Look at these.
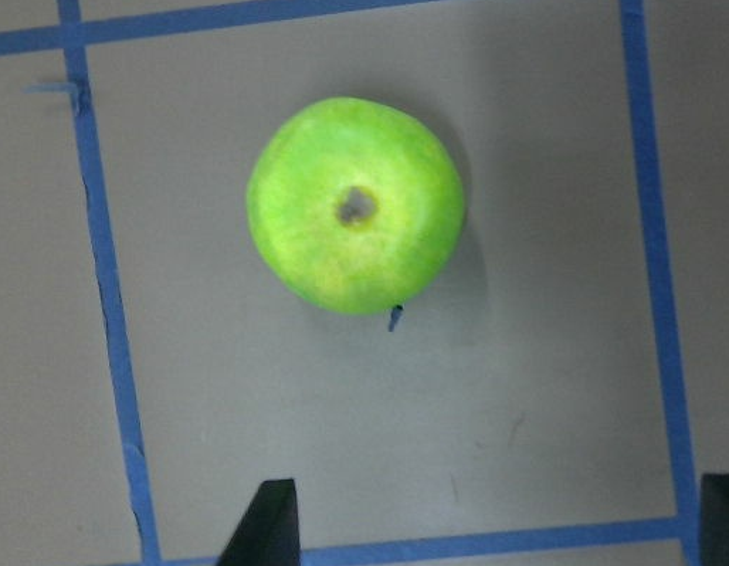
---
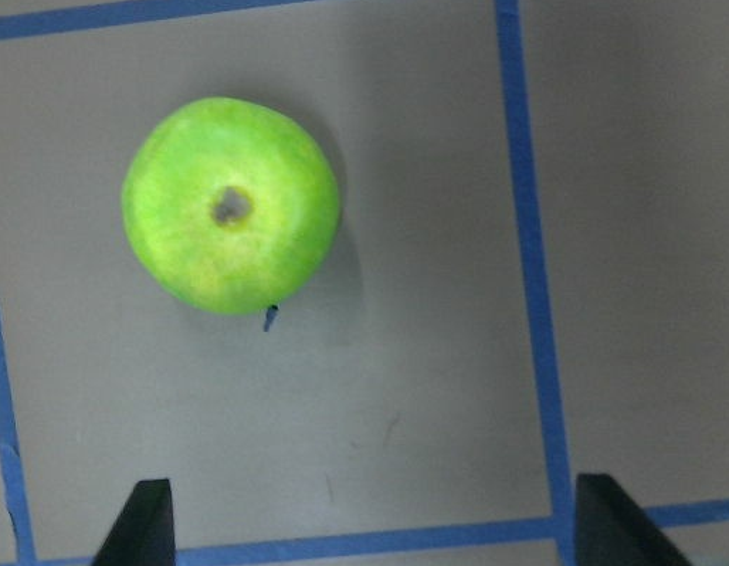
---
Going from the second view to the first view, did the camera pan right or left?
Left
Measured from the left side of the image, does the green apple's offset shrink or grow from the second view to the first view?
Grow
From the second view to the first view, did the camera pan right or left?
Left
